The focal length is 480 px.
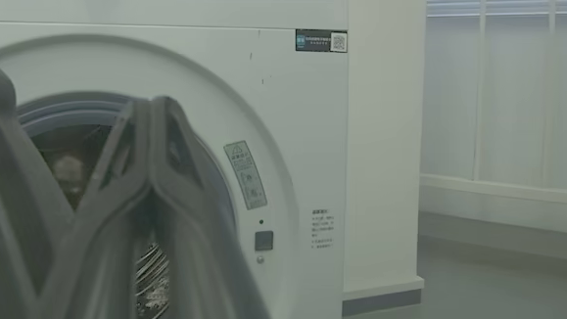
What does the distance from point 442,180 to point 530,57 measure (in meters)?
0.53

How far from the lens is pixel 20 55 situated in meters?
0.42

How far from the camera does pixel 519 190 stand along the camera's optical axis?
1.92 m

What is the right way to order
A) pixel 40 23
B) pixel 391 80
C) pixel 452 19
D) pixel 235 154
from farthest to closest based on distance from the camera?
pixel 452 19
pixel 391 80
pixel 235 154
pixel 40 23

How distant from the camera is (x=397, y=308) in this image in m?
1.47

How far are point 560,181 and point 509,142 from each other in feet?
0.64

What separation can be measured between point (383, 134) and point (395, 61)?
19.8 centimetres

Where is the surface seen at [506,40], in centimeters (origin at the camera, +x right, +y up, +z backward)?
(76.0, 41.6, -179.2)

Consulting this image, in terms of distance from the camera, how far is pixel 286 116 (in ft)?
1.80

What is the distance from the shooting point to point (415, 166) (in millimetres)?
1441

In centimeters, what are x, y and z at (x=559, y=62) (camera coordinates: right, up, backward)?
(90.4, 33.1, -176.1)

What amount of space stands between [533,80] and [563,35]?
0.17m

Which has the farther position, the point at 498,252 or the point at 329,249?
the point at 498,252

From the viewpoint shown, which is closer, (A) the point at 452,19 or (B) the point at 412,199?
(B) the point at 412,199

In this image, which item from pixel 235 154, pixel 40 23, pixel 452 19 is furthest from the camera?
pixel 452 19

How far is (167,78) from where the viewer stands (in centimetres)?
49.4

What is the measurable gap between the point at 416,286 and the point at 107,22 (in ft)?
4.21

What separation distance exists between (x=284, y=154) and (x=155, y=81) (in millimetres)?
166

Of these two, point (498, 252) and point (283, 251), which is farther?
point (498, 252)

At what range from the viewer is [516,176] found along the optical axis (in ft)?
6.28

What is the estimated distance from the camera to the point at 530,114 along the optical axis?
1.84 meters

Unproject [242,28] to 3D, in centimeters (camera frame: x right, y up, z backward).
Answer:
(-4.3, 14.2, -51.7)

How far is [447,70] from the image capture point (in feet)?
6.19
